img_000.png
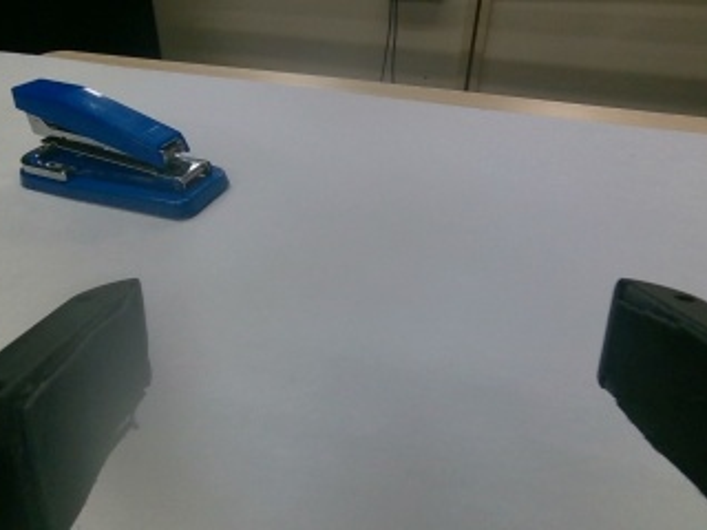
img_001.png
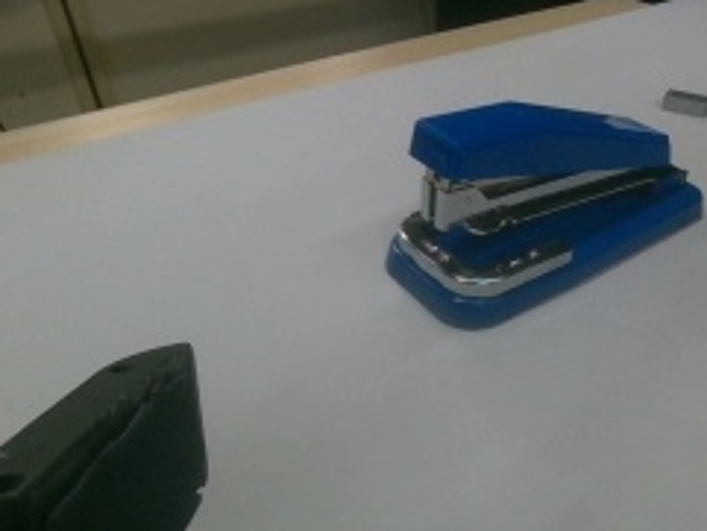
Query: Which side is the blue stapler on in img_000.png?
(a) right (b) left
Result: (b) left
